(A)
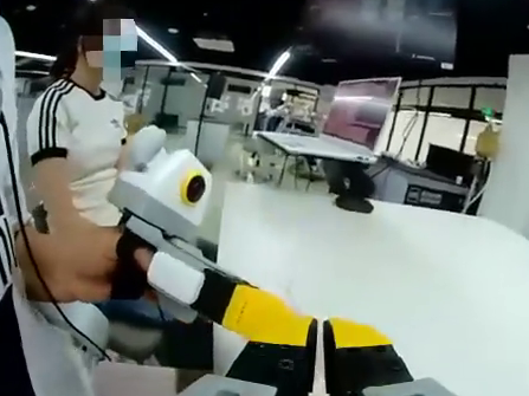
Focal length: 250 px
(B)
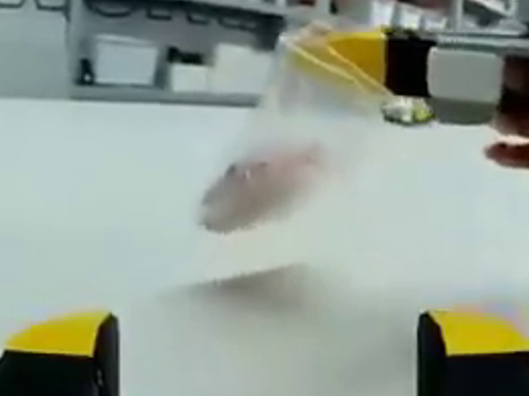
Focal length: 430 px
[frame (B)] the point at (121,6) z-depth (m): 2.5
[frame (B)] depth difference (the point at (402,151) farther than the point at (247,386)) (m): 0.6
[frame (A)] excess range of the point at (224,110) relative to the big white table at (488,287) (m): 4.8
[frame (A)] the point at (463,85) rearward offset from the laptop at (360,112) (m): 2.0
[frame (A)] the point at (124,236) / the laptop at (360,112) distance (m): 0.7
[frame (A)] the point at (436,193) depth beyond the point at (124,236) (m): 1.9
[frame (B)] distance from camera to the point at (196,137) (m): 0.7
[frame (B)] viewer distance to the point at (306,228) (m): 0.3
